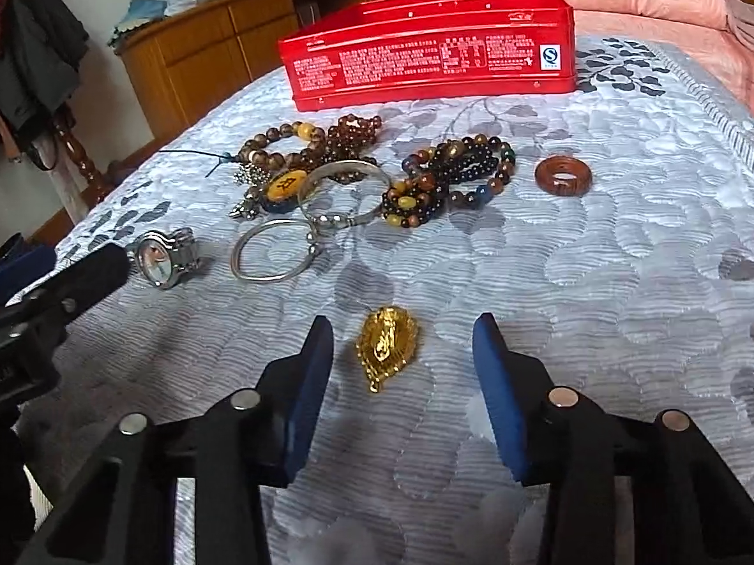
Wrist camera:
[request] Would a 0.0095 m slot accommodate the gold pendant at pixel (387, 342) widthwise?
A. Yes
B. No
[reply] B.
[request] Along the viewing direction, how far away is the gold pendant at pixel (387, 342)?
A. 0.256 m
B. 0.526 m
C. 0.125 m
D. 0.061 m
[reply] C.
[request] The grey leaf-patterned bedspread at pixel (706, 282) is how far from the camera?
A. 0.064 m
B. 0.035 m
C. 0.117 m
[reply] C.
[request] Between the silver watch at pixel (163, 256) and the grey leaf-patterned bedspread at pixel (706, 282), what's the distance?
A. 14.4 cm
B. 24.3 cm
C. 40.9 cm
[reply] B.
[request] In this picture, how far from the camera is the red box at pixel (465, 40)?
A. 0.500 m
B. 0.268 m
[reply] B.
